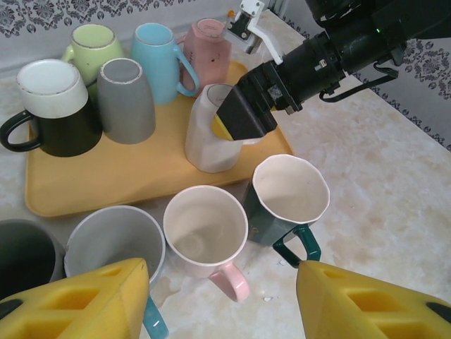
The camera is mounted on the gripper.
Query: If the end effector travels 60 centimetres straight along where it's pointed, does it stop short of the tray @ (116, 173)?
Result: no
Query: Determine whether the blue mug @ (156, 49) or the grey mug @ (124, 93) is closer to the gripper's fingertip.
Result: the grey mug
Query: Left of the end effector or right of it, where's the tray @ (116, 173)?
Result: left
Query: Distance and direction, both horizontal and vertical, from the gripper's aim to the pink mug @ (207, 51) (cm)?
Result: left: 2.4 centimetres, up: 5.2 centimetres
